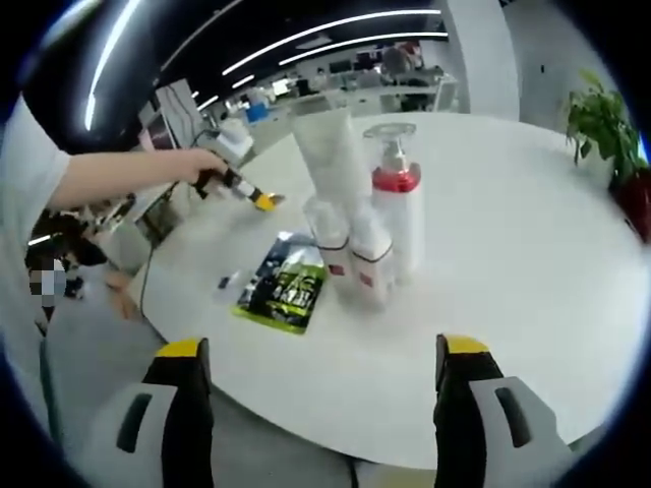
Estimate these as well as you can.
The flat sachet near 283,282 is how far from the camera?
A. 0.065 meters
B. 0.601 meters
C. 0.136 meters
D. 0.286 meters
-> D
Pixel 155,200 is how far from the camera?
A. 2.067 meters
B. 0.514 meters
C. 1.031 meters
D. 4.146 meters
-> B
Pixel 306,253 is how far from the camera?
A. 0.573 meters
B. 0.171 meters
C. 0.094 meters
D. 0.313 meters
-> D
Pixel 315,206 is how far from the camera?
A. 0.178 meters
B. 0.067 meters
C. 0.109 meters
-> A
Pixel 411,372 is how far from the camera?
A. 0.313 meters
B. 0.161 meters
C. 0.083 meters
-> B
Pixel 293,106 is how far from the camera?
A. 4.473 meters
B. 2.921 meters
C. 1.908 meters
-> C
